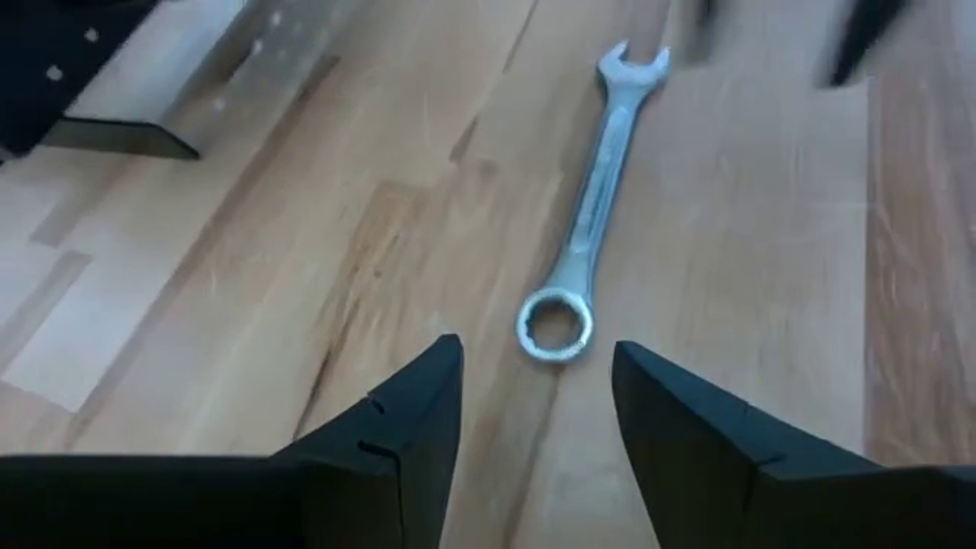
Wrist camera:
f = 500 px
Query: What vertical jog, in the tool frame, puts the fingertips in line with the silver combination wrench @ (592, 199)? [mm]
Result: up 26 mm
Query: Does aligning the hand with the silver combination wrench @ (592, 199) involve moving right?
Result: yes
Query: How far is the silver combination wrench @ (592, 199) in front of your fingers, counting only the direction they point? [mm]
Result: approximately 60 mm
